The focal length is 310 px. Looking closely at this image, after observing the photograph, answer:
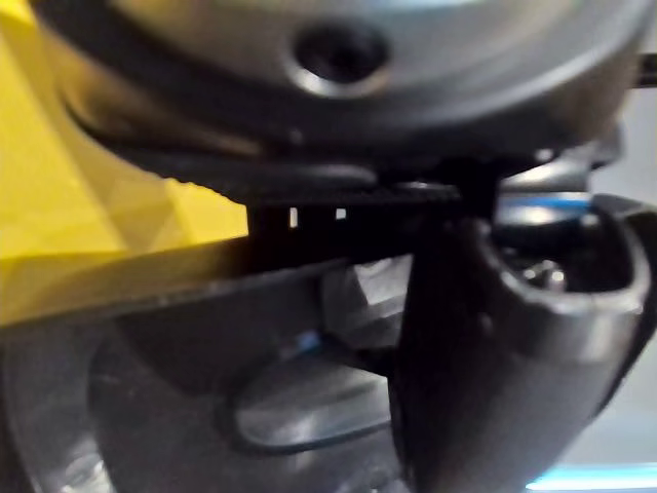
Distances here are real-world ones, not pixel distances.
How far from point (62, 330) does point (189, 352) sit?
3.1cm

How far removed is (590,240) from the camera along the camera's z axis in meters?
0.055

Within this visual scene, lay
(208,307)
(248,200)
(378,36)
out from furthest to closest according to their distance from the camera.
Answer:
(208,307) → (248,200) → (378,36)

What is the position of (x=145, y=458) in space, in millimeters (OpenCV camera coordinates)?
(-63, 62, 98)

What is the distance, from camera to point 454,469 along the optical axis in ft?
0.219

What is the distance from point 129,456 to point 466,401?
0.341 feet

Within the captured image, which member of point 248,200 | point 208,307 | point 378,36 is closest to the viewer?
point 378,36

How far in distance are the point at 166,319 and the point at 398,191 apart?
7.4cm

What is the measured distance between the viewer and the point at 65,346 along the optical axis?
7.9 cm

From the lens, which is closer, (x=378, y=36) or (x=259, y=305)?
(x=378, y=36)

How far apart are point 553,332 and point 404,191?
3.6cm

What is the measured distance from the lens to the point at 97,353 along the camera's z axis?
0.085 metres

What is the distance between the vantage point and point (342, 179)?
57mm

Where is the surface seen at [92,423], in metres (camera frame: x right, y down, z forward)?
(-0.074, 0.047, 0.092)

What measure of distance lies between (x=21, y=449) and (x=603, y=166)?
15.4cm

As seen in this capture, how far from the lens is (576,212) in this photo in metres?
0.057

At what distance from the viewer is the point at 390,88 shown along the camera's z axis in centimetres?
4.4

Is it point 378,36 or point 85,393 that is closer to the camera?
point 378,36

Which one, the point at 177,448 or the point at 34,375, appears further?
the point at 177,448

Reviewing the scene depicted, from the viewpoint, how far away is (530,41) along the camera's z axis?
4.1 centimetres

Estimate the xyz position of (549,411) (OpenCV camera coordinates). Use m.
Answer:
(0.036, 0.025, 0.053)

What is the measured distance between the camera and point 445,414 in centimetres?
6.4

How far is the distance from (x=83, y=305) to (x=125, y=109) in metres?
0.041
